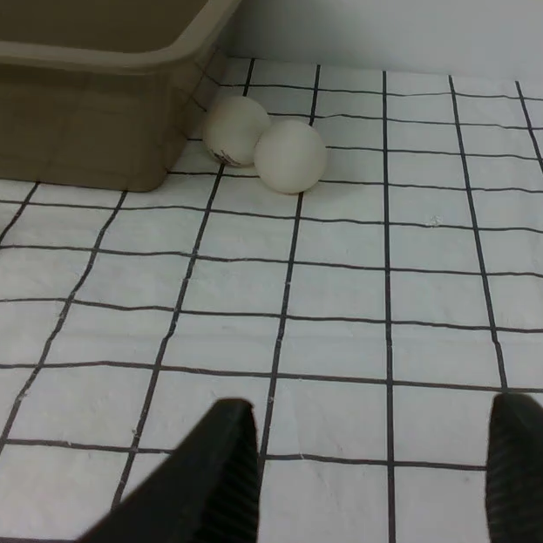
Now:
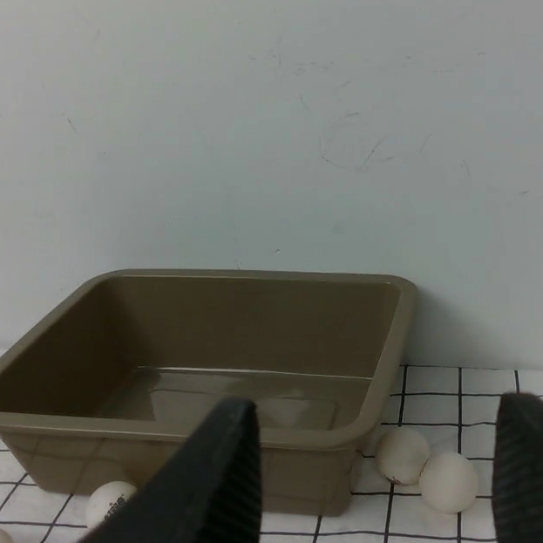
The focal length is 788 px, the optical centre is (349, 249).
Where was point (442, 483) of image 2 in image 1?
[280, 155]
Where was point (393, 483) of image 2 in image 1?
[223, 162]
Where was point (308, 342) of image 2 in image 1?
[128, 12]
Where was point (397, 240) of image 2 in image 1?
out of view
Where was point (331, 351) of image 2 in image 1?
[158, 26]
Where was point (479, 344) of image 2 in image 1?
[344, 35]
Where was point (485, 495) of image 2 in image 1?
[335, 181]
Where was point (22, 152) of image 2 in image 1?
out of view
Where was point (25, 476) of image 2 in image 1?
out of view
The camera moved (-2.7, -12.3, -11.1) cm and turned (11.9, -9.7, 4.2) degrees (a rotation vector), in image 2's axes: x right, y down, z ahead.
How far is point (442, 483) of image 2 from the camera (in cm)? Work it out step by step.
Same point in image 1: (280, 155)
Lens distortion: small
Without the rotation = (280, 155) rotated by (-11.9, 9.7, -4.2) degrees = (413, 320)
Disparity in y = 320 − 483 = -163 px
Pixels from centre = 320 − 249 = 71 px
Depth = (focal length × move down − pixels from centre × move ahead) / disparity = (788 × (-12.3) − 71 × (-11.1)) / (-163) = (-9692.4 − (-788.1)) / (-163) = -8904.3 / (-163) = 54.6 cm
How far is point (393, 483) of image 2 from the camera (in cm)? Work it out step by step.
Same point in image 1: (223, 162)
Lens distortion: small
Without the rotation = (223, 162) rotated by (-11.9, 9.7, -4.2) degrees = (358, 331)
Disparity in y = 331 − 483 = -152 px
Pixels from centre = 331 − 249 = 82 px
Depth = (focal length × move down − pixels from centre × move ahead) / disparity = (788 × (-12.3) − 82 × (-11.1)) / (-152) = (-9692.4 − (-910.2)) / (-152) = -8782.2 / (-152) = 57.8 cm
